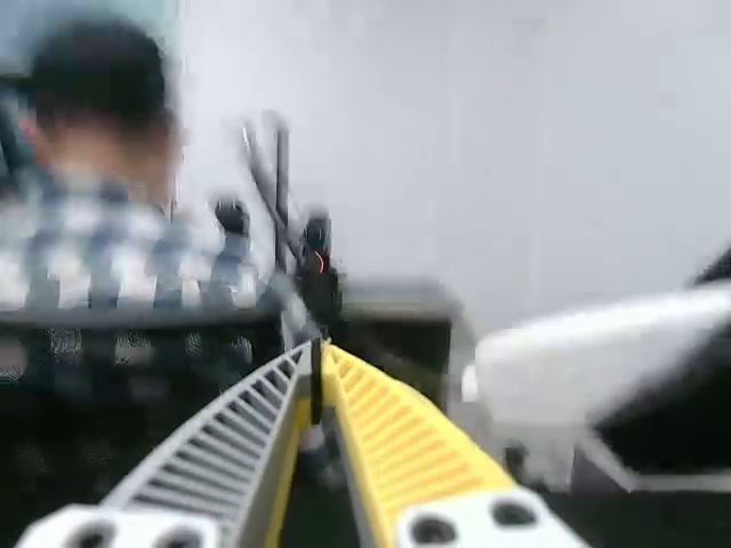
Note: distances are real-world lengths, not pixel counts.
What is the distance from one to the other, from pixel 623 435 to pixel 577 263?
57.97 inches

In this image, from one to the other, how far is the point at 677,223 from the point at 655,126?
9.62 inches

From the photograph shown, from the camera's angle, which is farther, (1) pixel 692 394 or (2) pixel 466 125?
(2) pixel 466 125

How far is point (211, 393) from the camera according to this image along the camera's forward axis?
497 mm

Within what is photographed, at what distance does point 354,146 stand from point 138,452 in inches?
54.42

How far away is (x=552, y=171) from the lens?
1.562 metres

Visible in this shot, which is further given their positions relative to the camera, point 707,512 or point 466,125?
point 466,125

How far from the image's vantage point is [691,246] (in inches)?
43.66

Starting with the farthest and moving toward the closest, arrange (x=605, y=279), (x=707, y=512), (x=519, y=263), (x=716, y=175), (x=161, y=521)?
(x=519, y=263) → (x=605, y=279) → (x=716, y=175) → (x=707, y=512) → (x=161, y=521)

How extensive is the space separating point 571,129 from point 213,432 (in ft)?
5.232

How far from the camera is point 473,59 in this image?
1.689 m

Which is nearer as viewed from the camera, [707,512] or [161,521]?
[161,521]

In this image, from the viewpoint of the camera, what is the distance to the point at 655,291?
1.191 m

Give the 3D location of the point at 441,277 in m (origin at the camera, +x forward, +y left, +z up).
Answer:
(1.728, -0.295, -0.036)

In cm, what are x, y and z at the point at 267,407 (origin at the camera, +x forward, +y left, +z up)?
(10.1, 1.7, -2.7)

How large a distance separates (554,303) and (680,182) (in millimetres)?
494

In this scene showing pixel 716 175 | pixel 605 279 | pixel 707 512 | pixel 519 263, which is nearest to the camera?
pixel 707 512

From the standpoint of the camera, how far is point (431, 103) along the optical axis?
1.706 meters

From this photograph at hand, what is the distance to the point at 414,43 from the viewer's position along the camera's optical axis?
1703 millimetres

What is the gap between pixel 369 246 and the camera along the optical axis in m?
1.742

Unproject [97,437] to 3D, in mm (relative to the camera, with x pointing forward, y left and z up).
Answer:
(477, 233, -156)

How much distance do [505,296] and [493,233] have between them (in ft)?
0.689

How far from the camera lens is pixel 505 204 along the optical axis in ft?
5.582
